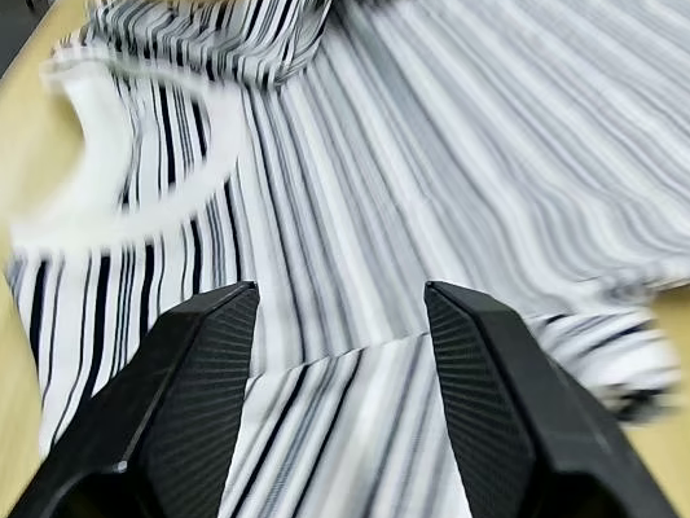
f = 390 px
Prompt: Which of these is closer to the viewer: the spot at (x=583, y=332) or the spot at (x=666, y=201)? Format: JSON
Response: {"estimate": "spot at (x=583, y=332)"}

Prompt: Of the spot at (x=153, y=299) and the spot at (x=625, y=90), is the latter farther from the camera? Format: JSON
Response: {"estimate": true}

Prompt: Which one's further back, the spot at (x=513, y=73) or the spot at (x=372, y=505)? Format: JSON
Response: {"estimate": "spot at (x=513, y=73)"}

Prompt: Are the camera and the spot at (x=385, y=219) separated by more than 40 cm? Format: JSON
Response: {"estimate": false}

